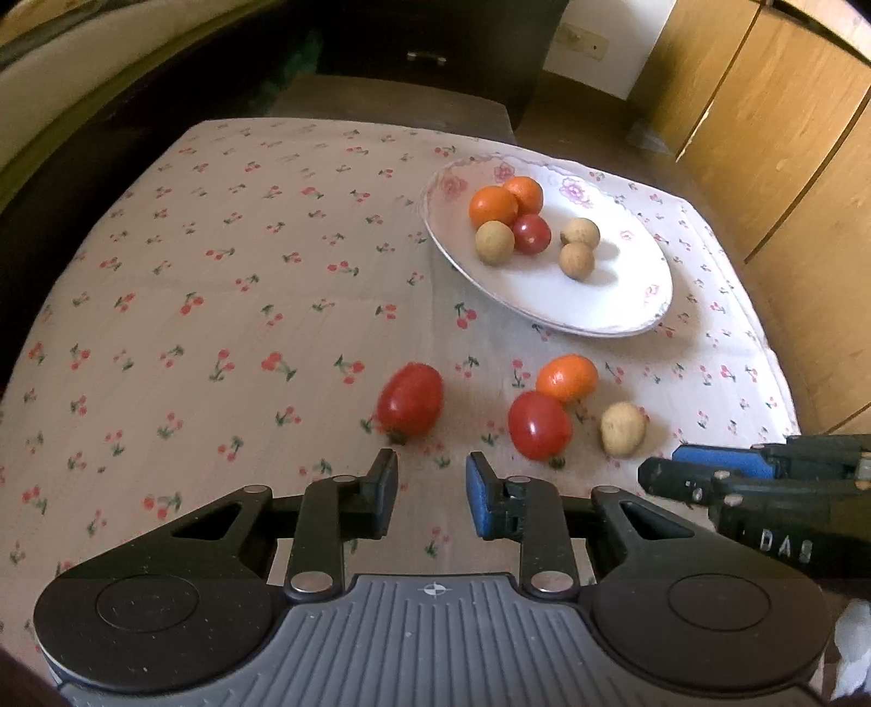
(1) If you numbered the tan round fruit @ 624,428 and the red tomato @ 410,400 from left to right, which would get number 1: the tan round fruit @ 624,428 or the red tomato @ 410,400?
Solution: the red tomato
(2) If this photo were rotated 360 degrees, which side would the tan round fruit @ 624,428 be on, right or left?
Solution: right
